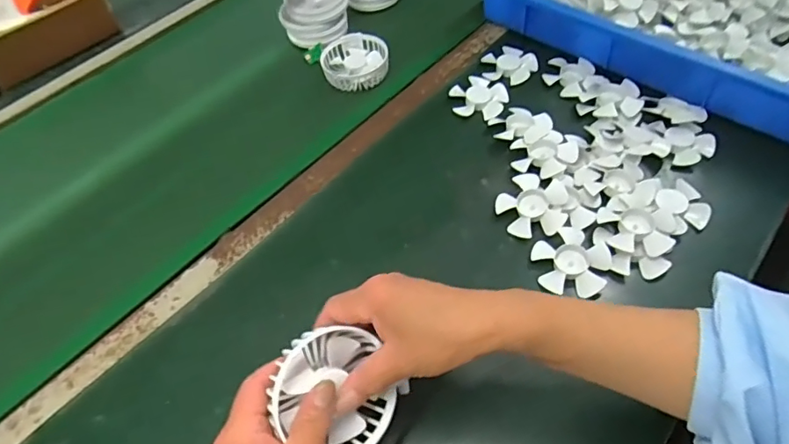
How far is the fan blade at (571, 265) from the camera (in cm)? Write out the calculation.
Opposite edges: (530, 259), (612, 259)
Physical size ≈ 7.7 cm
Size in pixels = 612 − 530 = 82 px
Focal length ≈ 510 px
Depth = focal length × physical size / size in pixels = 510 × 7.7 / 82 = 47.9 cm
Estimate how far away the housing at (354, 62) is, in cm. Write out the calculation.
Opposite edges: (319, 62), (389, 62)
Physical size ≈ 9.5 cm
Size in pixels = 389 − 319 = 70 px
Depth = focal length × physical size / size in pixels = 510 × 9.5 / 70 = 69.2 cm
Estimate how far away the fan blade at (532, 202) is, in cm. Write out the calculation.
Opposite edges: (495, 200), (568, 199)
Physical size ≈ 7.5 cm
Size in pixels = √((568 − 495)² + (200 − 199)²) = 73 px
Depth = focal length × physical size / size in pixels = 510 × 7.5 / 73 = 52.4 cm
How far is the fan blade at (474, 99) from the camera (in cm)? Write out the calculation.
Opposite edges: (448, 95), (508, 95)
Physical size ≈ 7.6 cm
Size in pixels = 508 − 448 = 60 px
Depth = focal length × physical size / size in pixels = 510 × 7.6 / 60 = 64.6 cm
